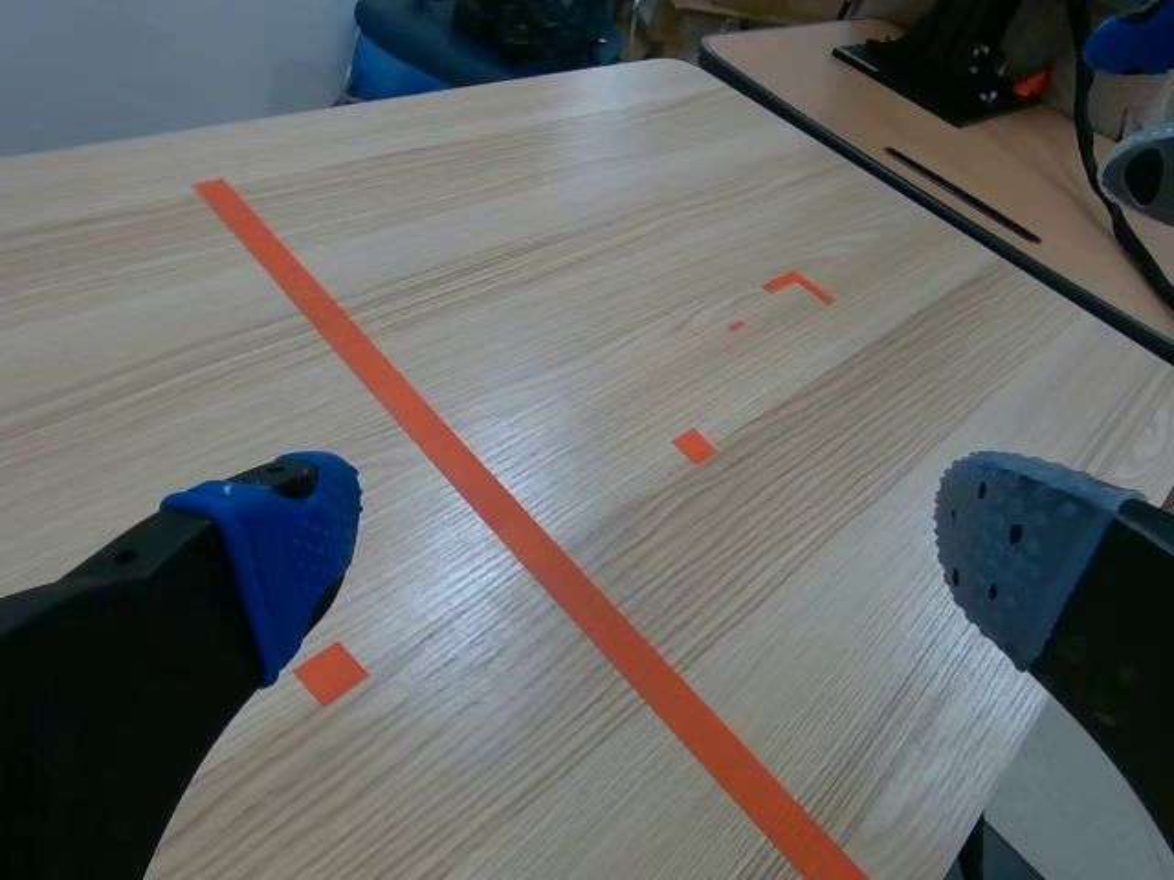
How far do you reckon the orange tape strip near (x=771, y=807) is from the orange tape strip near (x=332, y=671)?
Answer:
around 18 centimeters
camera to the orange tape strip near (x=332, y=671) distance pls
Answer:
around 27 centimeters
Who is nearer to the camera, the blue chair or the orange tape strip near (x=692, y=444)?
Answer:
the orange tape strip
